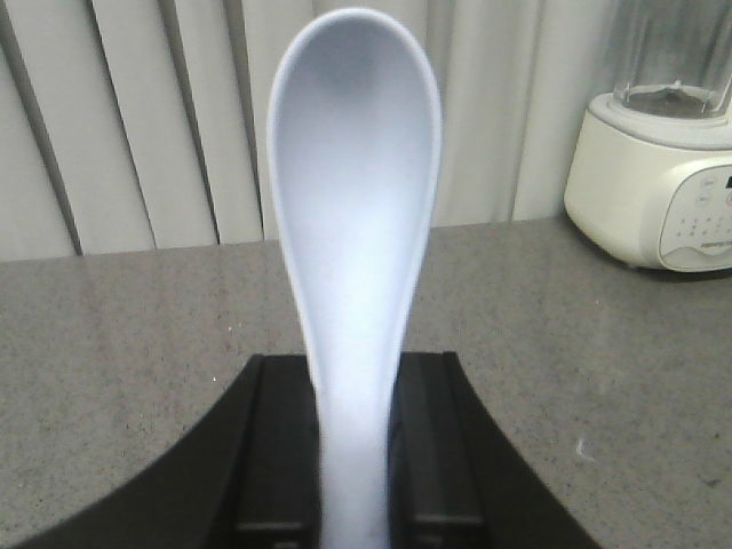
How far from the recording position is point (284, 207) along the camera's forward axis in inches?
4.87

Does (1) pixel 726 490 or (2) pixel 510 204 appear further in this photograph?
(2) pixel 510 204

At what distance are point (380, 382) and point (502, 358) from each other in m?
0.496

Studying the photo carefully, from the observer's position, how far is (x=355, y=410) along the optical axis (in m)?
0.106

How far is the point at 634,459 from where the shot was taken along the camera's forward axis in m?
0.470

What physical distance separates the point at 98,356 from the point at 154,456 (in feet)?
0.551

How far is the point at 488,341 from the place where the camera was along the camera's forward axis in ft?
1.960

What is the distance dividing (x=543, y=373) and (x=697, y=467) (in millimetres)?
144

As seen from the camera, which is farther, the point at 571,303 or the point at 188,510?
the point at 571,303

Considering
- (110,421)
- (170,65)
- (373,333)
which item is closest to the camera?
(373,333)

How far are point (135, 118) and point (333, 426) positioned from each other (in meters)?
0.637

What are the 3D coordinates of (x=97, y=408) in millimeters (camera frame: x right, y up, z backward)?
(-234, -146, -524)

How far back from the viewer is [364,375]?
0.109 m

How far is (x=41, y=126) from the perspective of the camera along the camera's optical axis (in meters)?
0.671

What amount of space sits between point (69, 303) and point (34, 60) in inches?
10.77

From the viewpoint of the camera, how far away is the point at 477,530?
0.231ft

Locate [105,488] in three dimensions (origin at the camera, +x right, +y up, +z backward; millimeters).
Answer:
(-195, -190, -452)

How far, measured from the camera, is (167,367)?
0.569m

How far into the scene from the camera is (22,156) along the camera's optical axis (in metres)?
0.678

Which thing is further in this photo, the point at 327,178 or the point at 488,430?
the point at 327,178

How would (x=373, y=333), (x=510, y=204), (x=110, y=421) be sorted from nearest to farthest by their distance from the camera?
(x=373, y=333) → (x=110, y=421) → (x=510, y=204)

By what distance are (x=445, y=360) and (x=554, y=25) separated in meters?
0.690

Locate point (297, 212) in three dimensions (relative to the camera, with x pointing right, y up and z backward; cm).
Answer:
(-1.2, 0.8, -12.4)
